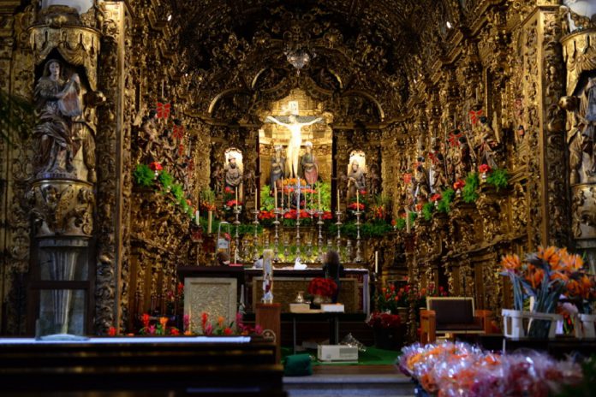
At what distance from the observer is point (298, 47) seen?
2341cm

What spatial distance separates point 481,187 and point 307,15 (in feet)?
38.0

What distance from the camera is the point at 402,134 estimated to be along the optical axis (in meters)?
23.2

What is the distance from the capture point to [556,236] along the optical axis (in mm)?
11805

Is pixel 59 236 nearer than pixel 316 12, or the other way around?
pixel 59 236

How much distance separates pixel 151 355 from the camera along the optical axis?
183 inches

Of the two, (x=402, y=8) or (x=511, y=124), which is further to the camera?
(x=402, y=8)

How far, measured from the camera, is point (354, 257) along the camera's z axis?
22.2 m

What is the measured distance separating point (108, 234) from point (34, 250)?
3.51ft

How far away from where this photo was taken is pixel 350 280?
1506 centimetres

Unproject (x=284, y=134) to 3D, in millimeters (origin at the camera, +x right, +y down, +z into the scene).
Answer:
(-411, -1975, 24266)

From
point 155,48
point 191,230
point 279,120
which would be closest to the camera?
point 155,48

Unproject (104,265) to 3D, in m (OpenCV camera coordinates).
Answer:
(-2.88, 1.00, 11.65)

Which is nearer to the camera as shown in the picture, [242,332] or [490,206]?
[242,332]

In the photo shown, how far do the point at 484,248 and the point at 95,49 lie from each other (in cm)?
801

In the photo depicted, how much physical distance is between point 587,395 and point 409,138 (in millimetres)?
19311

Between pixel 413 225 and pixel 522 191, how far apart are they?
7483 mm

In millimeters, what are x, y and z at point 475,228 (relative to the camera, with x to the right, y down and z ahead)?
(3669, 610, 16188)

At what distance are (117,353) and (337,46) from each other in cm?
2015

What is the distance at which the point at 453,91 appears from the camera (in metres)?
18.2

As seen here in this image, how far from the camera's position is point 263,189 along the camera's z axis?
23.7m

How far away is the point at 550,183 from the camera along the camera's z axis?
11938 millimetres

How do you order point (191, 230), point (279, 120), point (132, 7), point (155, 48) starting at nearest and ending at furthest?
point (132, 7) < point (155, 48) < point (191, 230) < point (279, 120)
